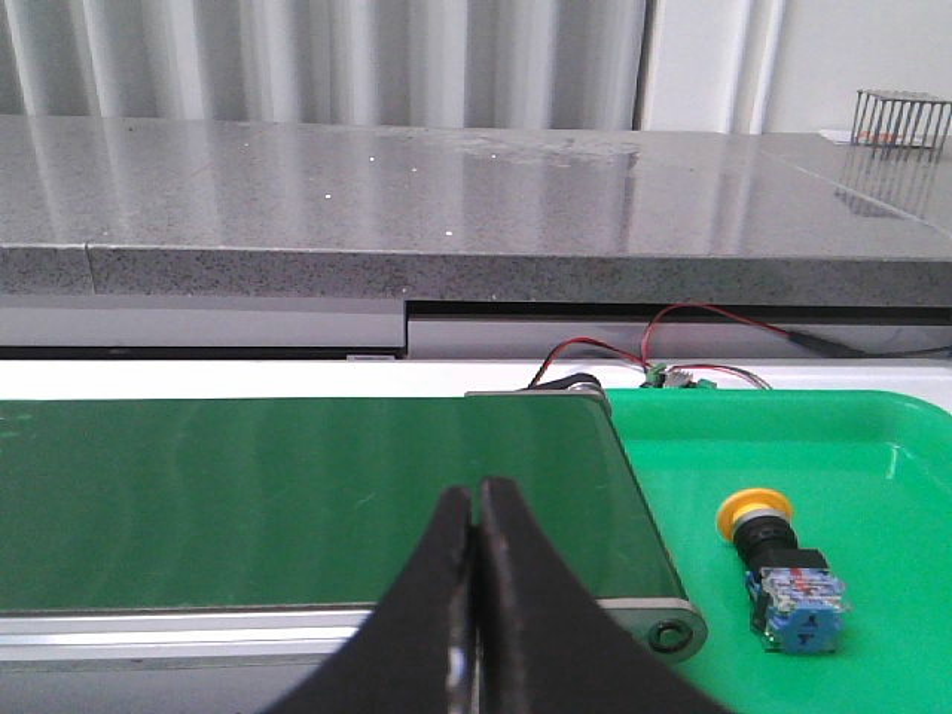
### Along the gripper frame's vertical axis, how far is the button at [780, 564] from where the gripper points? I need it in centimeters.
14.2 down

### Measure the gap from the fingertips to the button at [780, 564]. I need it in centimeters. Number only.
26.7

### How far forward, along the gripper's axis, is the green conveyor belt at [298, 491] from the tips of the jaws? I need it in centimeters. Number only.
17.7

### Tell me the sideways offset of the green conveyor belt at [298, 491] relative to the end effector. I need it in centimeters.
8.0 left

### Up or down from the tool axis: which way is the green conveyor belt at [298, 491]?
down

